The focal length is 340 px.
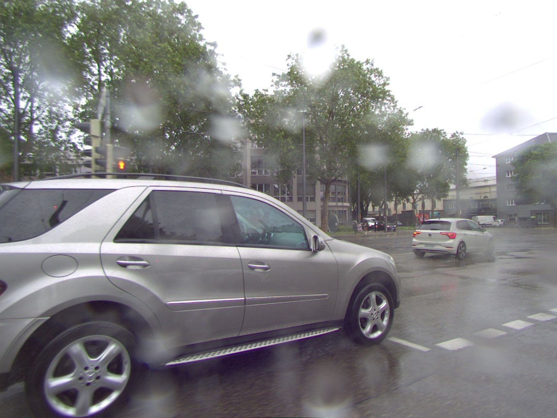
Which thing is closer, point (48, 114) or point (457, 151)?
point (48, 114)

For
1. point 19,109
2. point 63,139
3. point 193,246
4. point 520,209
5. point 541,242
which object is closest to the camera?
point 193,246

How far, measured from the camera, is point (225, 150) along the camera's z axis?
43334 mm

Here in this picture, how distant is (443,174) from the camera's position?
2526 inches

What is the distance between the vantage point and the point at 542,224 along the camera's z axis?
55649 mm

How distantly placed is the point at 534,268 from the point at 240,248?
965 cm

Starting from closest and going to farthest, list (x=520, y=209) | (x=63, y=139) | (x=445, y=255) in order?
(x=445, y=255)
(x=63, y=139)
(x=520, y=209)

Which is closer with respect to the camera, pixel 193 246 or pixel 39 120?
pixel 193 246

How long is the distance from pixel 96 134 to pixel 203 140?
29879 millimetres

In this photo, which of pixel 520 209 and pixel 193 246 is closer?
pixel 193 246

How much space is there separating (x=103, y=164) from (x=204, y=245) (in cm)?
635

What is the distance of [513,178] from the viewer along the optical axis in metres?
58.6

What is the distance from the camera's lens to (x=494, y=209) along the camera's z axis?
7416 centimetres

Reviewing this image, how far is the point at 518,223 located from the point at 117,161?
233 ft

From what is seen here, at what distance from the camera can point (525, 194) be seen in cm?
5599

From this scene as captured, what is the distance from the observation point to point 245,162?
174ft

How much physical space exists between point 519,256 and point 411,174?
58.7m

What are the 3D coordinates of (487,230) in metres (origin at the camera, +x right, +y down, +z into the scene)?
(8.30, 0.84, 13.52)

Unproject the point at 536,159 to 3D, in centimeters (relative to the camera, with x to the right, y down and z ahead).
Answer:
(3977, -734, 5239)

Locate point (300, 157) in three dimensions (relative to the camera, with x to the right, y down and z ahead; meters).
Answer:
(2.43, -5.56, 38.39)

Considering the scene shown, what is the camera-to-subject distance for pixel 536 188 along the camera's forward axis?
54.1 metres

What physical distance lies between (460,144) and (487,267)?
61.5 meters

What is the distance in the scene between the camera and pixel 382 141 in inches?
1544
